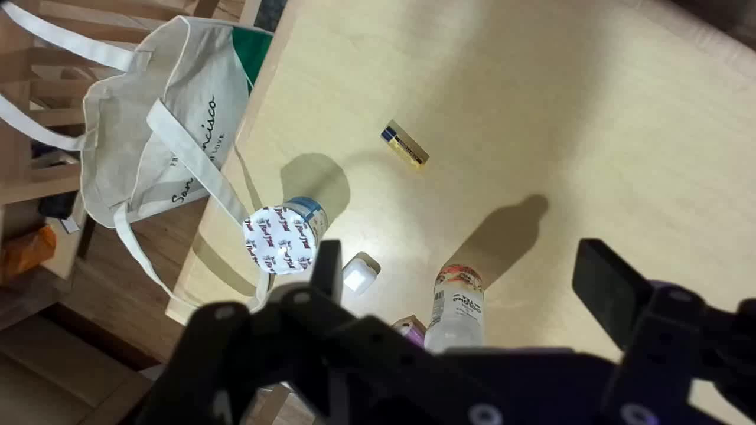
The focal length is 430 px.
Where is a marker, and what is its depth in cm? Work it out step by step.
Location: (405, 148)
Edge pixels: (385, 127), (423, 165)
Apparent size = √((423 - 385)² + (165 - 127)²) = 54 px
Actual size ≈ 6.8 cm
Depth = focal length × actual size / apparent size = 430 × 6.8 / 54 = 54.1 cm
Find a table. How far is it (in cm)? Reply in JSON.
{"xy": [649, 148], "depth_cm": 50.1}
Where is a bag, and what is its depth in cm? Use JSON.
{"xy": [207, 77], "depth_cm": 61.6}
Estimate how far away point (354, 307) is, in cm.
66.4
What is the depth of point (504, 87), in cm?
51.1
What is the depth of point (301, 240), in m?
0.545
